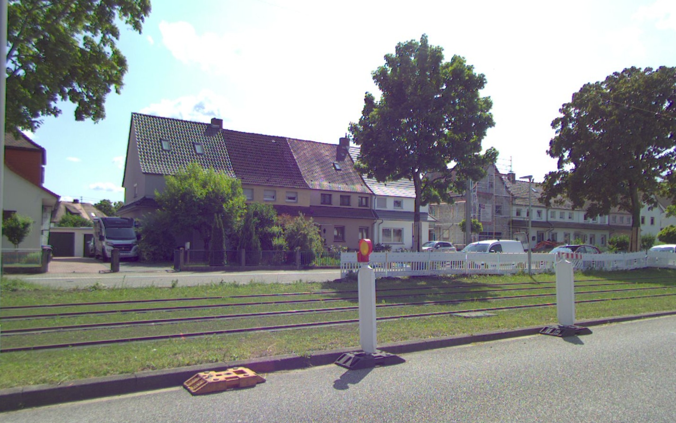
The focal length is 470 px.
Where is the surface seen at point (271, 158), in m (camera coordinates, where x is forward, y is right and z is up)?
(38.54, -5.55, 4.24)

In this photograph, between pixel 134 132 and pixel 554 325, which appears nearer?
pixel 554 325

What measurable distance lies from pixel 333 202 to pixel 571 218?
111ft

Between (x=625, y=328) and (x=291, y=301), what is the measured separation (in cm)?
655

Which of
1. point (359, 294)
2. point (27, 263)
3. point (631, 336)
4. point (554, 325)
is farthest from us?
point (27, 263)

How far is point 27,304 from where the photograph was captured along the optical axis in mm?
9393

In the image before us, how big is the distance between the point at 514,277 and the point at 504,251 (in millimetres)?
3612

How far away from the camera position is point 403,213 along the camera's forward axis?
4240cm

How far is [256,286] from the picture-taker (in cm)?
1340

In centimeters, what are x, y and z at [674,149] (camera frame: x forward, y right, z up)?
(3048, 2071, 363)

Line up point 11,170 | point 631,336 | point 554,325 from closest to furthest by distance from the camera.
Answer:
point 631,336 → point 554,325 → point 11,170

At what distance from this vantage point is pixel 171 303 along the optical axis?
9.90 meters

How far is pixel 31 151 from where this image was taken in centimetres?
2530

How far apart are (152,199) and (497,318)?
2698cm

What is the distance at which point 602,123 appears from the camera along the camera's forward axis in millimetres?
27523

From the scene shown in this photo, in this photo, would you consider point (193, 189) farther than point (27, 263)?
Yes

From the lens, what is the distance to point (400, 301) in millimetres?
11194

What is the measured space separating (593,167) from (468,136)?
10.8 metres

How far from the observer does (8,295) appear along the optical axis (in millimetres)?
10153

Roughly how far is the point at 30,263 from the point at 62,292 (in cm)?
973

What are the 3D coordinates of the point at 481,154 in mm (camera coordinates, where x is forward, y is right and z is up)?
(21586, 6394, 2471)

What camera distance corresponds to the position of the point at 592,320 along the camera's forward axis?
9.04 metres

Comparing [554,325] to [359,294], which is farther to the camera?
[554,325]
